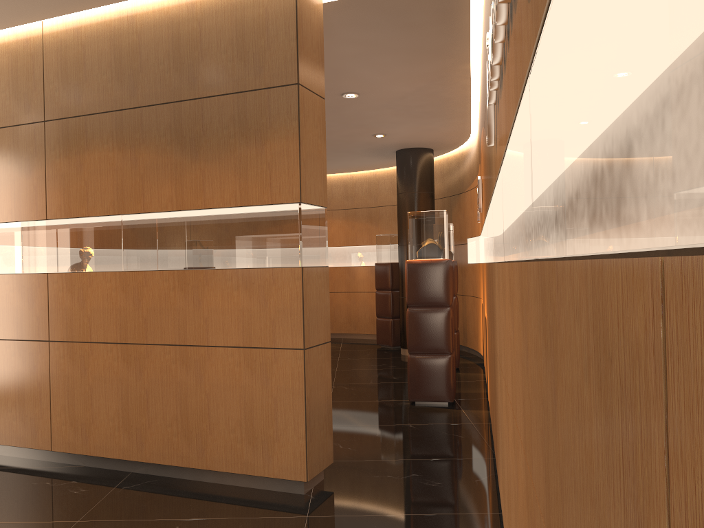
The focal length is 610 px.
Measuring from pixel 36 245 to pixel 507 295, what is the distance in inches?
151

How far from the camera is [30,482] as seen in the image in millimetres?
4215

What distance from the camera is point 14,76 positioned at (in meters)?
4.73

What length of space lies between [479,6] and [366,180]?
7.51m

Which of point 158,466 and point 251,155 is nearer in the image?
point 251,155

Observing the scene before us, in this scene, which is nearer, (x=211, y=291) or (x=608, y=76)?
(x=608, y=76)

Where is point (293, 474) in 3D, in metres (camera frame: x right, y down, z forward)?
(-0.37, 1.32, 3.84)

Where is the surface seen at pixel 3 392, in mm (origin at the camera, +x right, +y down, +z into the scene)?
(-2743, 1008, 4792)

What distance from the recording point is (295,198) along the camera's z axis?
3830mm

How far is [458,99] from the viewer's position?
690cm

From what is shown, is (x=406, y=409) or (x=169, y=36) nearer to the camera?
(x=169, y=36)

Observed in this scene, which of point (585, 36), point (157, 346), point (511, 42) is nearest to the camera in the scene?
point (585, 36)

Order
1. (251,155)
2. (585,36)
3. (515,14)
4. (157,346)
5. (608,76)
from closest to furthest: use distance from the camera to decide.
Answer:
(608,76)
(585,36)
(515,14)
(251,155)
(157,346)

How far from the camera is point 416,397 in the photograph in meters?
6.27

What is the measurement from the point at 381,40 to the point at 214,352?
9.45ft

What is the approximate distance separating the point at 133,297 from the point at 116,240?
16.9 inches

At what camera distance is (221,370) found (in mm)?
4040

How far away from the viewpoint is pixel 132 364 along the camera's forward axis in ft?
14.2

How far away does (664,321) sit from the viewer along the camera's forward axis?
42cm

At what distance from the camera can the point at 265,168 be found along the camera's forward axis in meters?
3.91

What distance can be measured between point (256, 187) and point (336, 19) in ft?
5.20

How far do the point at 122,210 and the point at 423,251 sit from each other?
3091mm

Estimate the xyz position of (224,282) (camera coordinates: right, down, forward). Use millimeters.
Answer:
(-843, 125, 4028)
